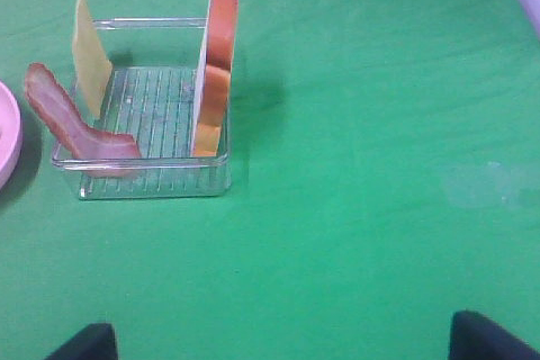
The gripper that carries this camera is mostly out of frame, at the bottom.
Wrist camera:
[request] How close are the fingertips to the bacon strip at (88, 143), distance-wise?
A. 771 mm B. 550 mm C. 393 mm D. 281 mm
[reply] C
